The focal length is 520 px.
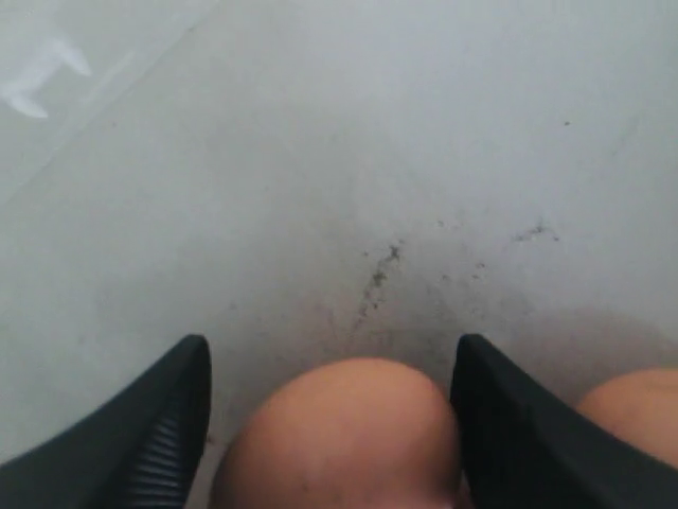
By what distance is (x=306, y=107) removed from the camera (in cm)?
12.1

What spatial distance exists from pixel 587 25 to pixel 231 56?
0.081 m

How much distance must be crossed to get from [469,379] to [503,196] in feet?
0.143

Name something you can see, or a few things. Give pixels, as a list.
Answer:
- clear box (66, 81)

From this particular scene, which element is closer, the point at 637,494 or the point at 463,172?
the point at 637,494

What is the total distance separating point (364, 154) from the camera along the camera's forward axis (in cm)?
12.3

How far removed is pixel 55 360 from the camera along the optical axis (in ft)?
0.422

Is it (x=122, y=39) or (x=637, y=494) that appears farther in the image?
(x=122, y=39)

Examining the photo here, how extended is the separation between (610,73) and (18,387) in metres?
0.160

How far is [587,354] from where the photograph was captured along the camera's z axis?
129 mm

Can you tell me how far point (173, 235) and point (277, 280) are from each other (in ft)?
0.088

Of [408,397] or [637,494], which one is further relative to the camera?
[408,397]

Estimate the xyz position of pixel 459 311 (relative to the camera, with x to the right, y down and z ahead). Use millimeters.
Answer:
(30, 19, 127)

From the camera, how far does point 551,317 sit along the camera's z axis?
0.128m

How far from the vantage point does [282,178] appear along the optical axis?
0.123 metres

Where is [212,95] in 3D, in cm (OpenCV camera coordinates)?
(-2.9, -3.2, 12.1)

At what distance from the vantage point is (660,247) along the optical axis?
0.412 ft

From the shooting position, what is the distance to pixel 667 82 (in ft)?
0.397
